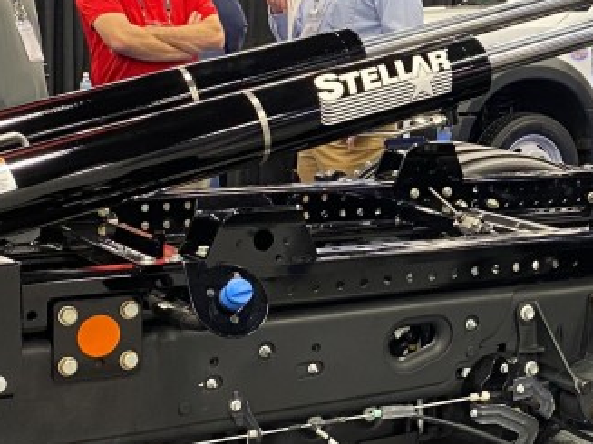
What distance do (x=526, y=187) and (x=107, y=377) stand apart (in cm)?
184

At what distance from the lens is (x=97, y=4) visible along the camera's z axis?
5.92 meters

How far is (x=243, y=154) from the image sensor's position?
2896 millimetres

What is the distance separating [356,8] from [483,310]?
3599mm

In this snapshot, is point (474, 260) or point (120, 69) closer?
point (474, 260)

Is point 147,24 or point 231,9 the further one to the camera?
point 231,9

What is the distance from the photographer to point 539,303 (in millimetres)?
3191

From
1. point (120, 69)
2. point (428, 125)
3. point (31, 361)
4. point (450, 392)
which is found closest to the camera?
point (31, 361)

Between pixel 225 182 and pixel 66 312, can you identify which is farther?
pixel 225 182

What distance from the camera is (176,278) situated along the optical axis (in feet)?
9.15

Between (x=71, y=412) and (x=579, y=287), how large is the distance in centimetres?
117

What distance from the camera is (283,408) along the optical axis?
2.93 metres

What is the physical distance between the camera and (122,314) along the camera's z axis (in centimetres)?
274

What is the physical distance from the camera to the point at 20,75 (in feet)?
18.2

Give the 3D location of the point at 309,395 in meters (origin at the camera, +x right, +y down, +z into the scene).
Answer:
(0.03, 0.35, 2.95)

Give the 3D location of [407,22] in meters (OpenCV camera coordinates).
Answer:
(0.49, -0.89, 6.58)

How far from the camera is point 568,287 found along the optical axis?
324 cm

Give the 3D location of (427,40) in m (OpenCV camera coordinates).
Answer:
(0.28, -0.39, 3.16)

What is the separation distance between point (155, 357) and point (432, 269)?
608 mm

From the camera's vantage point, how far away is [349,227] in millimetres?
3807

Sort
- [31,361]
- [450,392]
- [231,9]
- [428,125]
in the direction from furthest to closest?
[231,9] > [428,125] > [450,392] > [31,361]

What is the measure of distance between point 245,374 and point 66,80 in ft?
44.4

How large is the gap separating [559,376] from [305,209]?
980 mm
